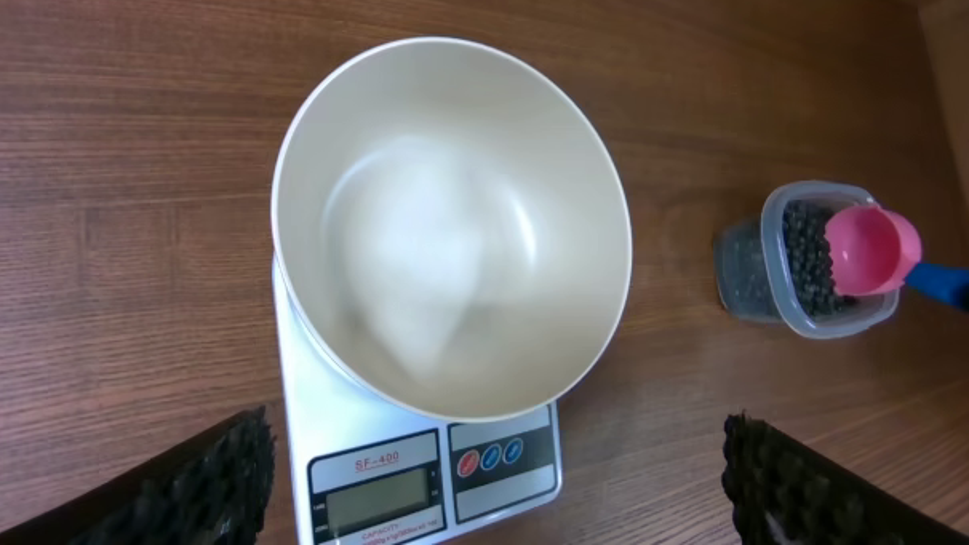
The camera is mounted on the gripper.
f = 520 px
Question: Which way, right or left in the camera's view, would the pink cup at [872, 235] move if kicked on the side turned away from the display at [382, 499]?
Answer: left

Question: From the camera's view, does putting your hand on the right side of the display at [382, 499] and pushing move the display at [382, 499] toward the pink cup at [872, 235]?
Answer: no

